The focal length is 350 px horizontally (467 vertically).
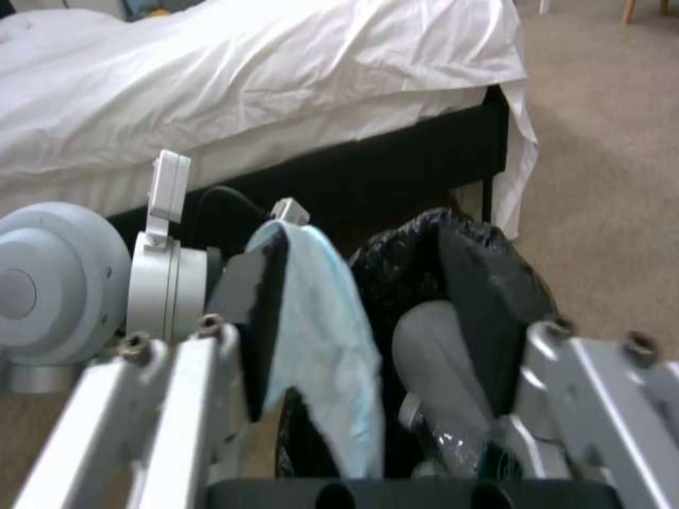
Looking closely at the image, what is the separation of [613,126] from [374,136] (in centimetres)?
109.1

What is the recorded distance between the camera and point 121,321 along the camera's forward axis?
0.299 metres

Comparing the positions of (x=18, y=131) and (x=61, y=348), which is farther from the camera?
(x=18, y=131)

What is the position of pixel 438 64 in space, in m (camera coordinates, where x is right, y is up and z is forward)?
(0.221, 0.319, 0.764)

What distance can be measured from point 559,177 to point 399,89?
2.386 ft

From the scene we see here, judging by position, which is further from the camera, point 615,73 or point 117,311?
point 615,73

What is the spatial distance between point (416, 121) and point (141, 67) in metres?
0.624

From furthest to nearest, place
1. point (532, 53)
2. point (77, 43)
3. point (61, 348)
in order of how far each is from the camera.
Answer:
point (532, 53) → point (77, 43) → point (61, 348)

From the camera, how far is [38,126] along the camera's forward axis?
2.389ft

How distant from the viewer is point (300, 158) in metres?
0.830

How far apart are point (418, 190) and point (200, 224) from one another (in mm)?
554

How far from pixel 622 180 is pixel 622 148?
0.193m

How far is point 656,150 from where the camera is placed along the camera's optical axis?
45.29 inches

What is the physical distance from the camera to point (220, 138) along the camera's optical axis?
0.776 meters

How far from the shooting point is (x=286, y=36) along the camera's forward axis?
2.431ft

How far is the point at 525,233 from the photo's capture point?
1.010 m

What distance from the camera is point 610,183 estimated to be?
1089mm

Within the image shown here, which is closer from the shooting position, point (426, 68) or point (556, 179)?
point (426, 68)

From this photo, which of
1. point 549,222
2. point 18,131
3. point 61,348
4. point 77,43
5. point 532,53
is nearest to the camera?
point 61,348

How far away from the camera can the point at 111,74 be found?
750mm

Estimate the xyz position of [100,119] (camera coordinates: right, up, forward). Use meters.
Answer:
(-0.509, 0.219, 0.730)

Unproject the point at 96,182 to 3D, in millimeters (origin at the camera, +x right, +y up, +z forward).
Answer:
(-562, 127, 793)

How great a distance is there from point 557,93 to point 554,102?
0.084 metres
